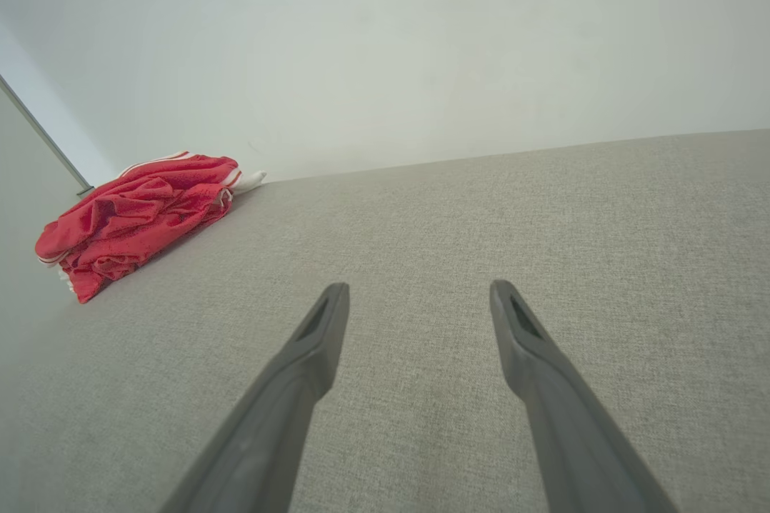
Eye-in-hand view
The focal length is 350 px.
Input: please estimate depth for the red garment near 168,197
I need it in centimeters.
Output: Roughly 43.1 cm
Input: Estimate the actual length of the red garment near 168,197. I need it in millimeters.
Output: Roughly 248 mm
